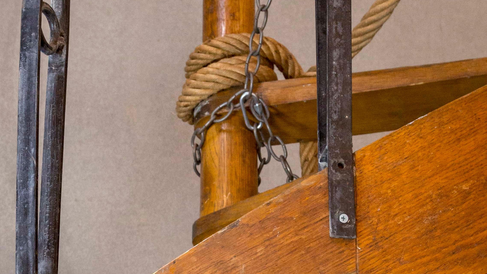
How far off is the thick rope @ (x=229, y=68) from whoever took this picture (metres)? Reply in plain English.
It's 1.52 meters away.
